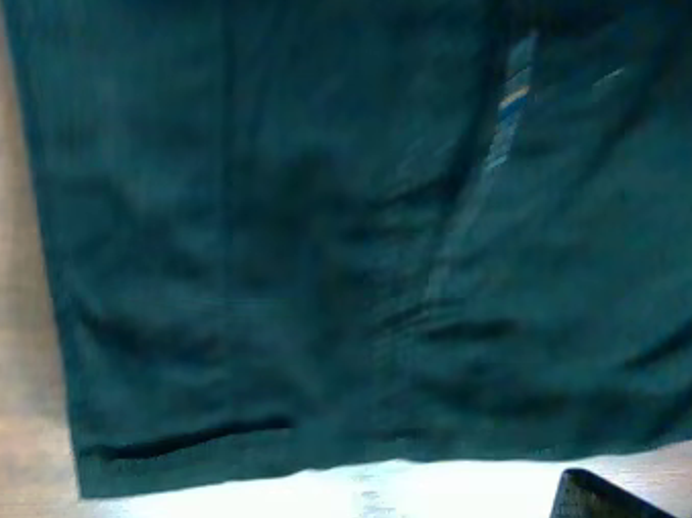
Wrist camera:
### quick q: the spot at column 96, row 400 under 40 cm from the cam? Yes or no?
Yes

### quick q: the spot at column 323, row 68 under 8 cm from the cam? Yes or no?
No

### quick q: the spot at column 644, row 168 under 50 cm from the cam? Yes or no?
Yes

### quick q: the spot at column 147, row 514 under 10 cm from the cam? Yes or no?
No

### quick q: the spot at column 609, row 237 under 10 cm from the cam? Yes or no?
No

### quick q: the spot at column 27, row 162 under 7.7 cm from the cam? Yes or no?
No

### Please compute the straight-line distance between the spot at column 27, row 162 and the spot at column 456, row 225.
11.1 cm

